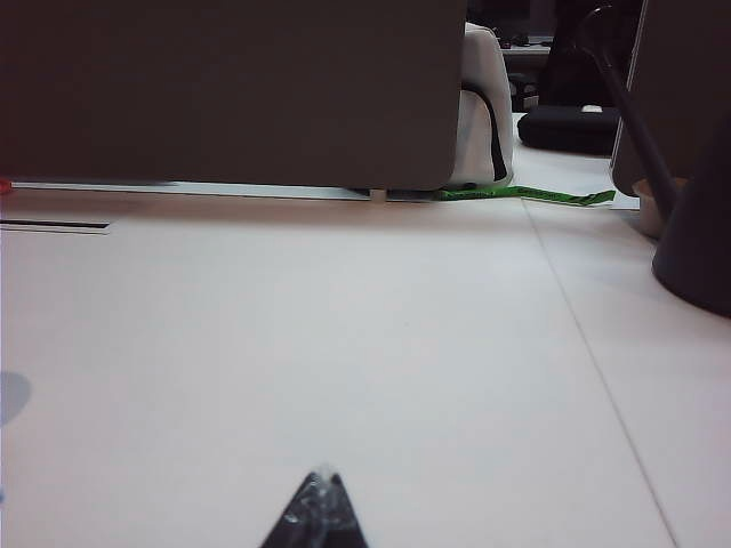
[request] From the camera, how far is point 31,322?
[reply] 0.445 meters.
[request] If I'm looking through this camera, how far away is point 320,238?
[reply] 0.607 meters.
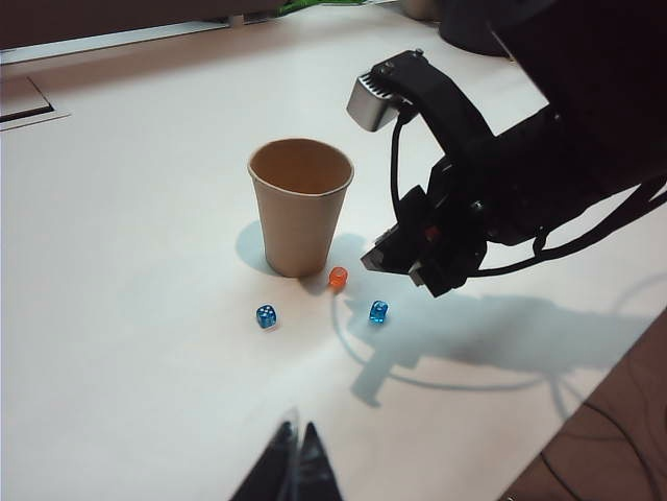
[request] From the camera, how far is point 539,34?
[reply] 0.182 meters.
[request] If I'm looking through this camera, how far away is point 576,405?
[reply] 0.333 meters.
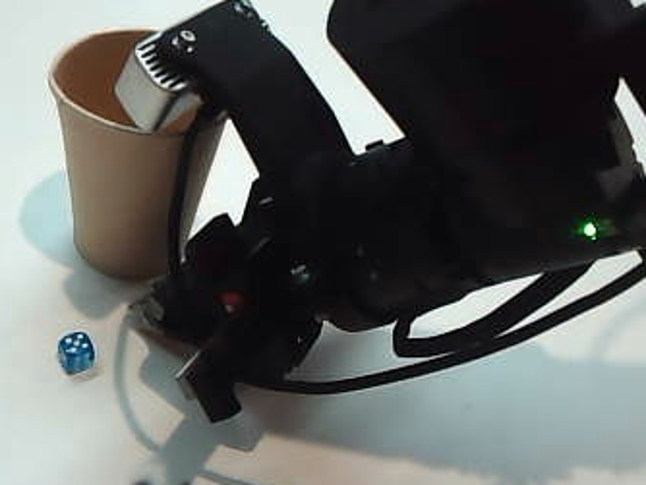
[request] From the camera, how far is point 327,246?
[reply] 0.295 meters.
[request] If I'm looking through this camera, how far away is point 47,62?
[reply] 0.487 meters.
